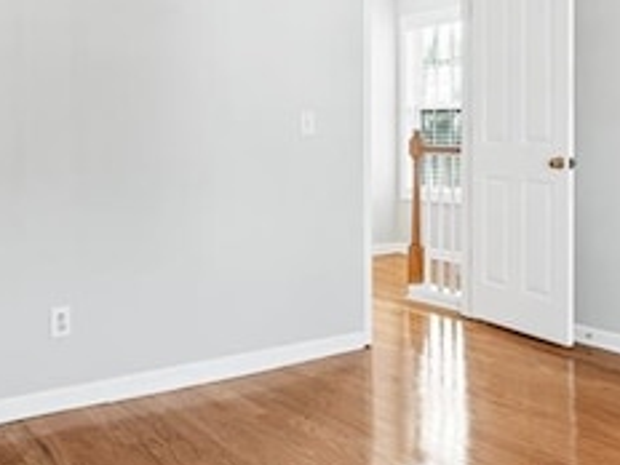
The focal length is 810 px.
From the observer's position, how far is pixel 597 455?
9.28 feet

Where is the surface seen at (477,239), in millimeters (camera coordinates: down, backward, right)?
(28, -4710, 994)

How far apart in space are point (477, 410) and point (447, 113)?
12.8 ft

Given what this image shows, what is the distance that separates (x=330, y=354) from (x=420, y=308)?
3.92ft

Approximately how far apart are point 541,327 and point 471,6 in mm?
1884

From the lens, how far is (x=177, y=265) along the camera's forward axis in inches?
146

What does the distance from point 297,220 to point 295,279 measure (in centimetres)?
29

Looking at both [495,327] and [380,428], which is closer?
[380,428]

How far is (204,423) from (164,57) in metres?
1.56

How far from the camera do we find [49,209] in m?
3.35

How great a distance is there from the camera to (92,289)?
3496 millimetres

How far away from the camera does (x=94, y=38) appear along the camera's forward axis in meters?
3.38

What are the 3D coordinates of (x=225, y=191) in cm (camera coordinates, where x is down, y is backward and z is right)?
(-21, -382, -38)

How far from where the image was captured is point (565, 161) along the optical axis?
13.3ft

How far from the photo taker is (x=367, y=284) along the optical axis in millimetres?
4317

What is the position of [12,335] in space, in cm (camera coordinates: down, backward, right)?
(39, -333, -116)

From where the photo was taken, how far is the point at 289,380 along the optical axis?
12.5ft

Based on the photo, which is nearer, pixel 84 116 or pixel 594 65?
pixel 84 116

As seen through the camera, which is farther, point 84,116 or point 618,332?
point 618,332

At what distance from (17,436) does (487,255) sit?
264 centimetres

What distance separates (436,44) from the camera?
6.99 m
